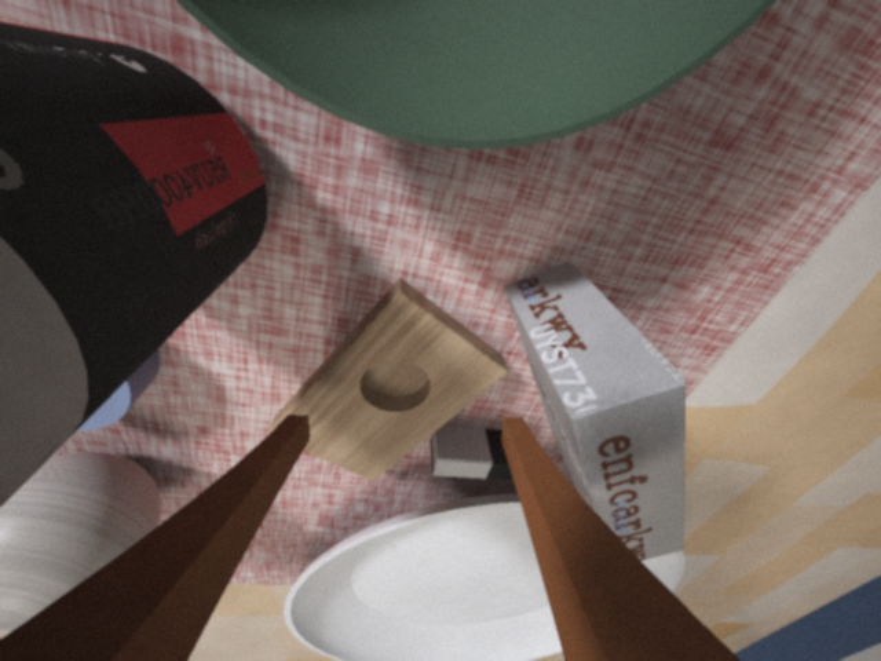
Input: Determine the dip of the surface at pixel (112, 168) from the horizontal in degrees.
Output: 90
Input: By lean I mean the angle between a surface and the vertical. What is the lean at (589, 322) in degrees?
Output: 0
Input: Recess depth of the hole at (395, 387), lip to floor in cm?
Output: 1.0
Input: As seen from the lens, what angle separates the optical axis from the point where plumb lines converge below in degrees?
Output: 34
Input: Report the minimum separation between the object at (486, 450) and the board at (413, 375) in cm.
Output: 0.5
